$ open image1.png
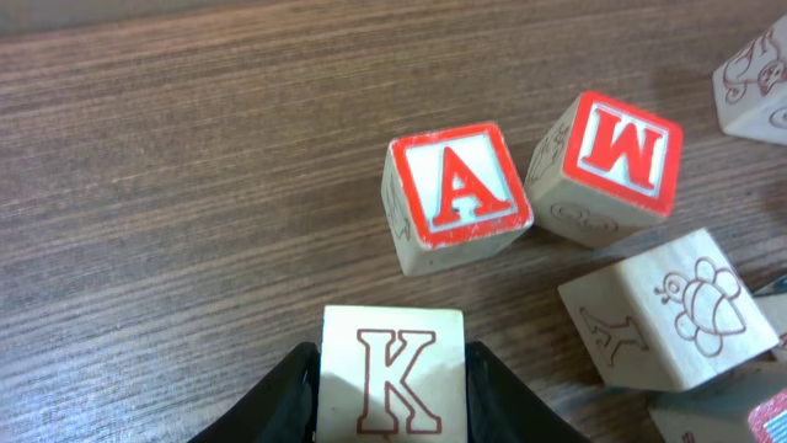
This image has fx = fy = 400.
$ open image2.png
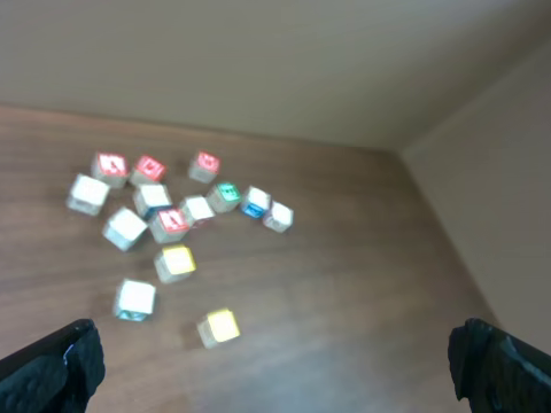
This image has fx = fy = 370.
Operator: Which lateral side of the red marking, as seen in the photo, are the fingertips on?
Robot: right
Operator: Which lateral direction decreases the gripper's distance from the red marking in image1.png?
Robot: right
